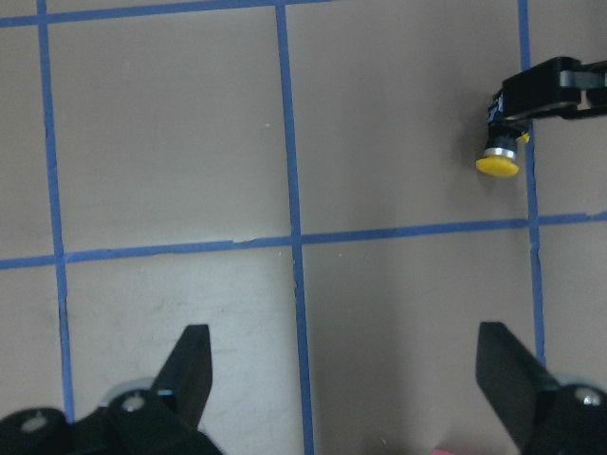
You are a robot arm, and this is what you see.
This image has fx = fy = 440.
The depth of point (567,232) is 0.450 meters.
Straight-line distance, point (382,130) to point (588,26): 0.235 meters.
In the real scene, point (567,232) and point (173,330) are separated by 0.414 meters, point to point.
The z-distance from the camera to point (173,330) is 0.453 meters.
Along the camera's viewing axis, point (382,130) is 0.449 meters out.
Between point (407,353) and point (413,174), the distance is 0.182 meters.
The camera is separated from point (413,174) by 0.450 meters.
